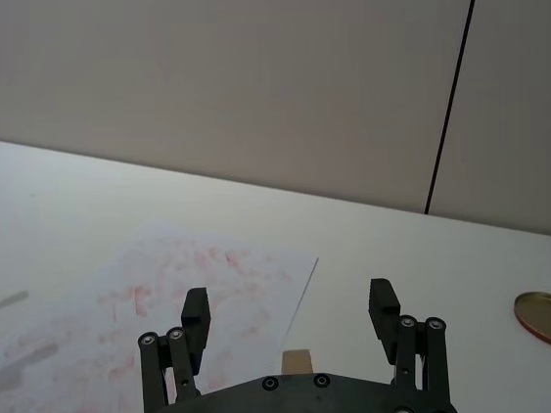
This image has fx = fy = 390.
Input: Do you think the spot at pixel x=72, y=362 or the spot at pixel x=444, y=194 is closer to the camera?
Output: the spot at pixel x=72, y=362
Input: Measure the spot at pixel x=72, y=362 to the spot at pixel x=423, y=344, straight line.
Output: 26.3 cm
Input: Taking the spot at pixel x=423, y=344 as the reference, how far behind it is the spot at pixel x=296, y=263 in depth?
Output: 26.7 cm
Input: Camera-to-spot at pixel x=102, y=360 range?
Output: 29.6 cm
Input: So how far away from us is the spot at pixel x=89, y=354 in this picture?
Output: 30.0 cm
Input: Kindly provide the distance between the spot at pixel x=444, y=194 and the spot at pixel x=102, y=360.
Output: 45.3 cm
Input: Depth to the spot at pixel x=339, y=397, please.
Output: 10.6 cm
